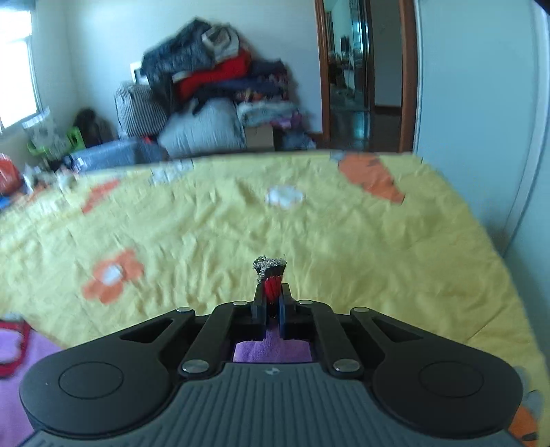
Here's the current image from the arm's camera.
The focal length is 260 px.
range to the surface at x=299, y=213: 0.344 m.
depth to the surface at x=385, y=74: 2.852 m.
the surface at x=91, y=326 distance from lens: 0.225 m.
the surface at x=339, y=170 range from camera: 0.432 m.
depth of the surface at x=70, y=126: 1.946 m.
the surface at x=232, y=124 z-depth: 1.686 m.
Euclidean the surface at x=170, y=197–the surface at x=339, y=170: 0.303 m.
